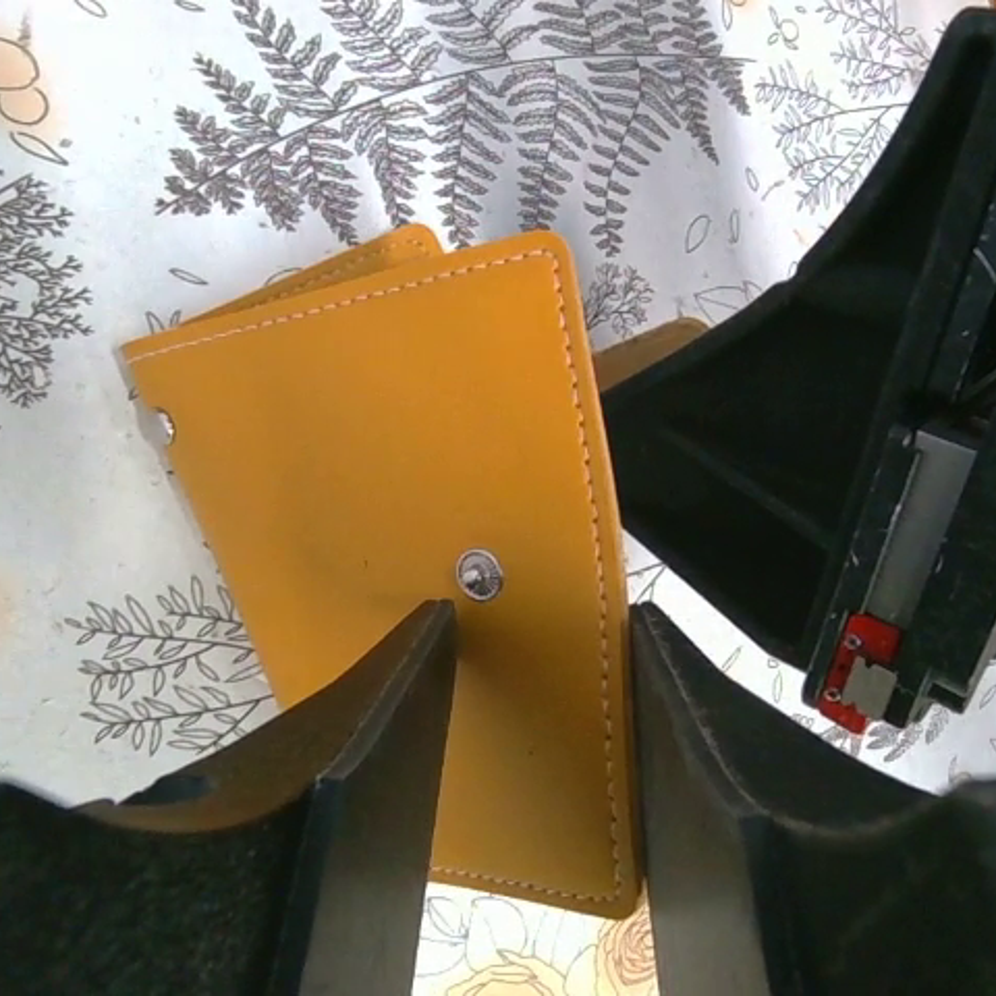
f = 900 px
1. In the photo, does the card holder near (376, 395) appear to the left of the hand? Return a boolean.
true
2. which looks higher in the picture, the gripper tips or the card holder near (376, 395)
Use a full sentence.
The card holder near (376, 395) is higher in the picture.
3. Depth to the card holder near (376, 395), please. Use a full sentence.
From the lens, the card holder near (376, 395) is about 0.14 m away.
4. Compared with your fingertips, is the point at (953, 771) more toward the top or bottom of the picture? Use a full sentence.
The point at (953, 771) is nearer the bottom of the picture than the fingertips.
